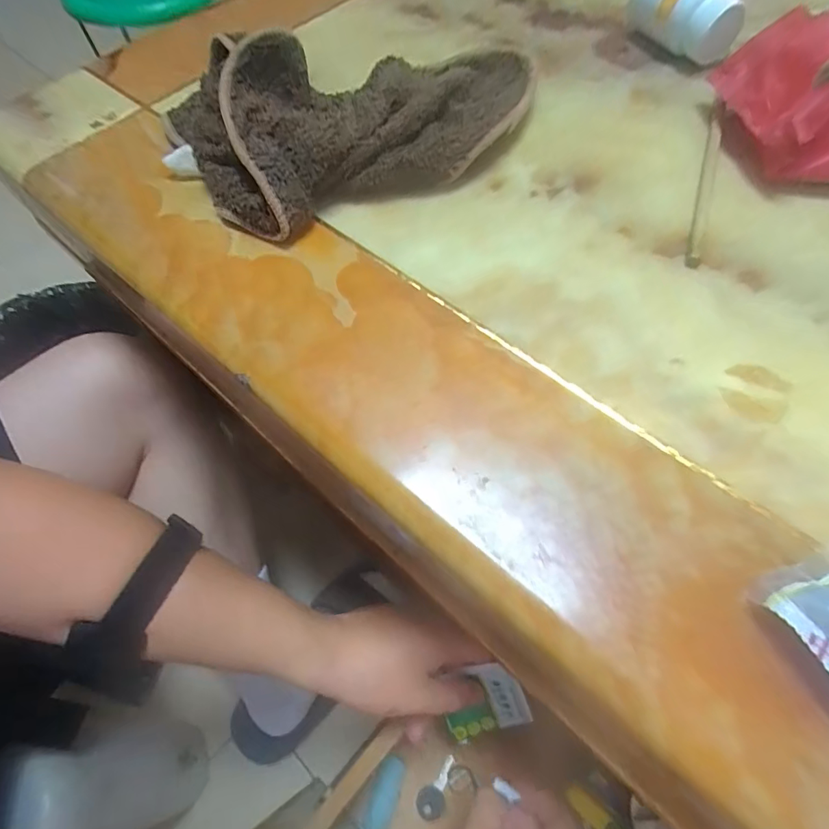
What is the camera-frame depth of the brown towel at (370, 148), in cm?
29.7
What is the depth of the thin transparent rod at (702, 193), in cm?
28.7
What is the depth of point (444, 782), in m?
0.396
